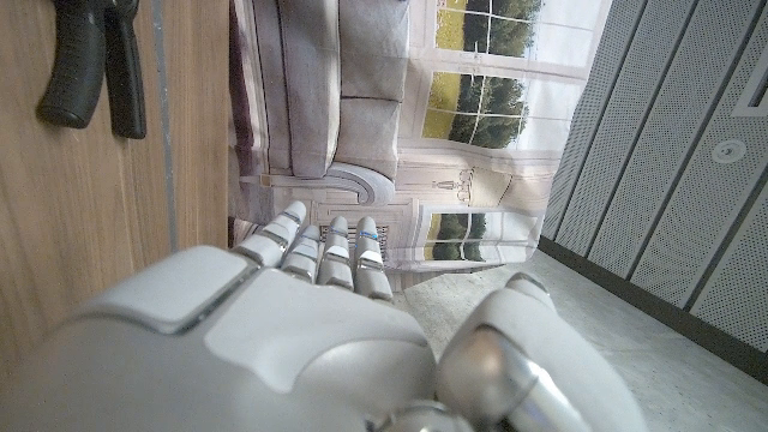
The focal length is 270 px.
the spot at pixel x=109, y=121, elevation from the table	0.000 m.
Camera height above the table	0.191 m.
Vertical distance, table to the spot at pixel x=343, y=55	0.230 m.
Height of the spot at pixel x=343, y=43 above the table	0.227 m.
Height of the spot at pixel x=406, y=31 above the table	0.353 m.
